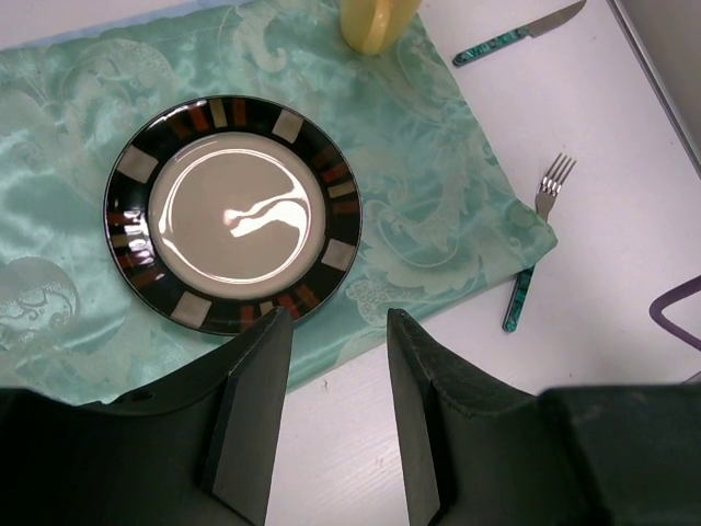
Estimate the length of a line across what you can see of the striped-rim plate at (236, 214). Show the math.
Physical size ≈ 22.4 cm
Edge pixels: (107, 242), (356, 183)
Size in the image = sqrt((356 - 107)^2 + (242 - 183)^2) = 256 px
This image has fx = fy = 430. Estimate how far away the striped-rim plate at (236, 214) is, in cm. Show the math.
Depth = focal length * physical size / size in the image = 430 * 22.4 / 256 = 37.6 cm
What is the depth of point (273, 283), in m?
0.389
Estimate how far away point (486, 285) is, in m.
0.431
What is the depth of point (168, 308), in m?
0.355
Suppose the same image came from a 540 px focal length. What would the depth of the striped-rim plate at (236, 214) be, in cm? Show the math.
Depth = focal length * physical size / size in the image = 540 * 22.4 / 256 = 47.2 cm
